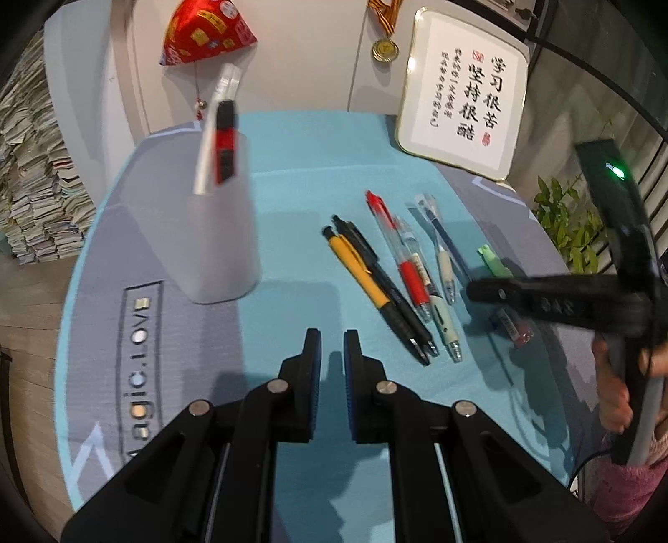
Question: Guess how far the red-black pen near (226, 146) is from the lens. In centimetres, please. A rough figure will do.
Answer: 12cm

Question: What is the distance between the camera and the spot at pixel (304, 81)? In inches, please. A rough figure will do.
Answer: 19in

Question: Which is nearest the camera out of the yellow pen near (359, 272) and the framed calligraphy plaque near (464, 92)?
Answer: the yellow pen

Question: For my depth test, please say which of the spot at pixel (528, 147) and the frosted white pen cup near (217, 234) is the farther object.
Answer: the spot at pixel (528, 147)

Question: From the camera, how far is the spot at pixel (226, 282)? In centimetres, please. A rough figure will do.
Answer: 15cm

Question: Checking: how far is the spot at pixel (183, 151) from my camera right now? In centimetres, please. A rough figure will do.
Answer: 12cm

